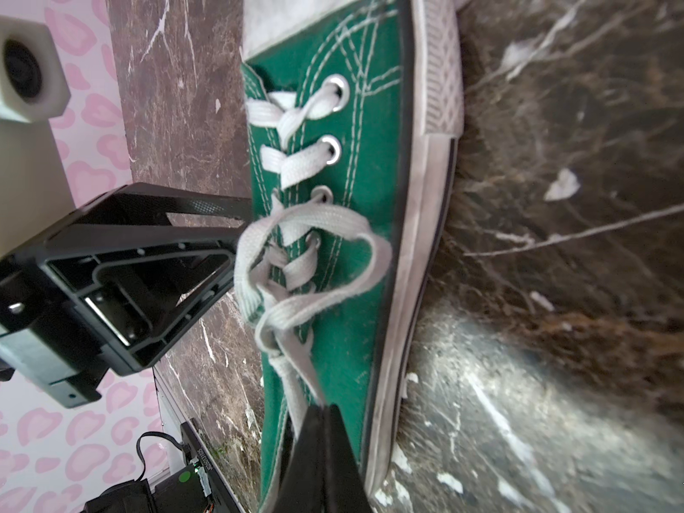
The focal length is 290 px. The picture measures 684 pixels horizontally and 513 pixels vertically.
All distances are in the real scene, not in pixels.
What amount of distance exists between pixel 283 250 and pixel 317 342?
0.136 feet

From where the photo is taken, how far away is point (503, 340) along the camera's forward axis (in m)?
0.105

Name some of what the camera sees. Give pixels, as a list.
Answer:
- laces (313, 222)

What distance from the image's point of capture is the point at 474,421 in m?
0.118

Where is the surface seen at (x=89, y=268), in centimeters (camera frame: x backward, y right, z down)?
(-10.9, -10.2, 0.4)

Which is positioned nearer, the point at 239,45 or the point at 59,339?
the point at 59,339

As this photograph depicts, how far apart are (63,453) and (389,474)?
29.30 inches

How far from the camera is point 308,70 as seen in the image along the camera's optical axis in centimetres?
9.4

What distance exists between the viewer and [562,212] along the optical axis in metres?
0.089

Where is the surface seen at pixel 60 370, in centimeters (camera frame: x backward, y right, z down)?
(-11.0, -11.6, 4.4)

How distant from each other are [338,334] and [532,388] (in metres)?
0.069

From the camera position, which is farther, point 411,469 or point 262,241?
point 411,469

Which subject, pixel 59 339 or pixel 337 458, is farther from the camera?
pixel 59 339

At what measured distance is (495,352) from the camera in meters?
0.108

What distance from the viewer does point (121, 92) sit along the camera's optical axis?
441 mm

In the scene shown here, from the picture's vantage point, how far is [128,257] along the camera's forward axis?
11.1cm

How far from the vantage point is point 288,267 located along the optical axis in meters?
0.111

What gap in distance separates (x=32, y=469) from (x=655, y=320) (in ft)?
2.870
